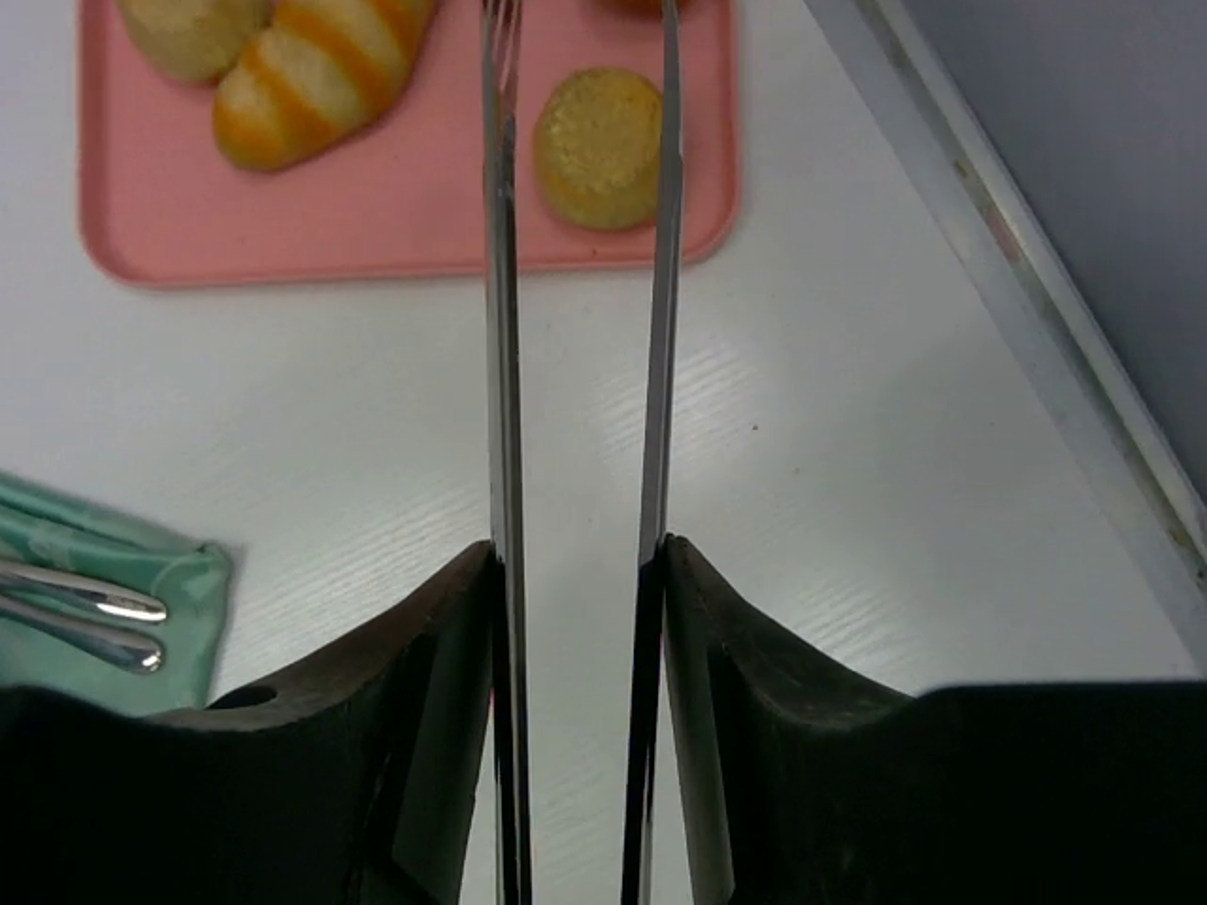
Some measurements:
**Question:** If the tray at (378, 208) were slid sideways to the farther side edge of the photo, which edge would it reach, left or right?
**Answer:** right

**Question:** Which half of the photo, right or left, would you crop off to get rid of the part of the tray at (378, 208)?
**Answer:** left

